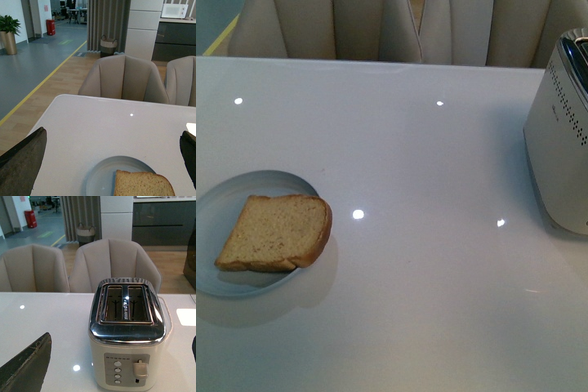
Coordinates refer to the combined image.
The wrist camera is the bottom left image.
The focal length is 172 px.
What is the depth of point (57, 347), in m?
0.530
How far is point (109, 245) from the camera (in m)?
0.947
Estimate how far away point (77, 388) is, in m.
0.418
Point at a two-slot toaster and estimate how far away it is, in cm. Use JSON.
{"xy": [127, 345], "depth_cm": 29.8}
